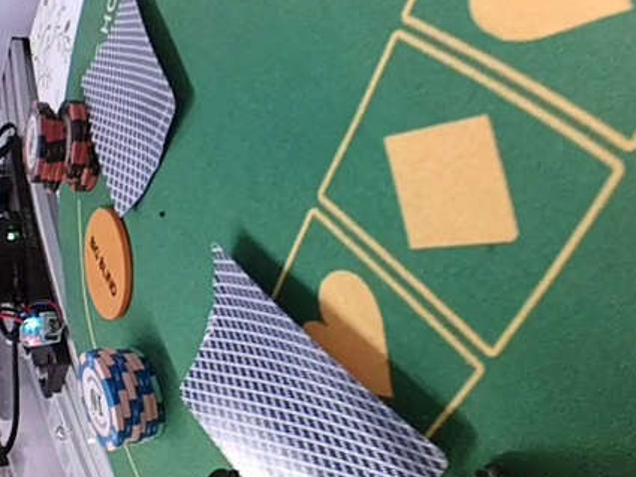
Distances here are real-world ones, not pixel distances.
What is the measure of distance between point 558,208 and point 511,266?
0.046ft

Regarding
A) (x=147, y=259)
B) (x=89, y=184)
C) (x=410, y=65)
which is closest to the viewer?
(x=410, y=65)

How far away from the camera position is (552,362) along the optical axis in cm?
8.2

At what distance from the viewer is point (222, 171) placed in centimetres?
14.8

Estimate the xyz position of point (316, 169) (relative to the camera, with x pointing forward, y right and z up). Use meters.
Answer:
(0.120, 0.000, 0.016)

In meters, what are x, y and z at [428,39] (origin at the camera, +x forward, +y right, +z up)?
(0.096, 0.022, 0.040)

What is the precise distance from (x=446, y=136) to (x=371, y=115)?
0.019 metres

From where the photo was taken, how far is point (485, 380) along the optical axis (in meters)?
0.092

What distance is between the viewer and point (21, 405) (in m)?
0.418

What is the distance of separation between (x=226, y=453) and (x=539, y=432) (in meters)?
0.090

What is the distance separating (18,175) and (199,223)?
10.17 inches

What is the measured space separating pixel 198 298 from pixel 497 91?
11.3cm

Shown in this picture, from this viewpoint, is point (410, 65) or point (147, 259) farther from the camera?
point (147, 259)

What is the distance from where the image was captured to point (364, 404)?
108 mm

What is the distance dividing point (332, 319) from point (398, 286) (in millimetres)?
21

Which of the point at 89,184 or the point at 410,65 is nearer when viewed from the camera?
the point at 410,65

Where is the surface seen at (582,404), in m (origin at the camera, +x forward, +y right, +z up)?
(0.078, 0.046, -0.029)

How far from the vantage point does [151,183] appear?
181 millimetres

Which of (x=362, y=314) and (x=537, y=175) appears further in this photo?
(x=362, y=314)

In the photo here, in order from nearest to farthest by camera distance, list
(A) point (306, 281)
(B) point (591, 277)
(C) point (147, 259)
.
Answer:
(B) point (591, 277)
(A) point (306, 281)
(C) point (147, 259)

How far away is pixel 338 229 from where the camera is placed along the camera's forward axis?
0.380ft

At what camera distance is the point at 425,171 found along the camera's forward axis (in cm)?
9.9

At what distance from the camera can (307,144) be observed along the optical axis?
0.399 ft
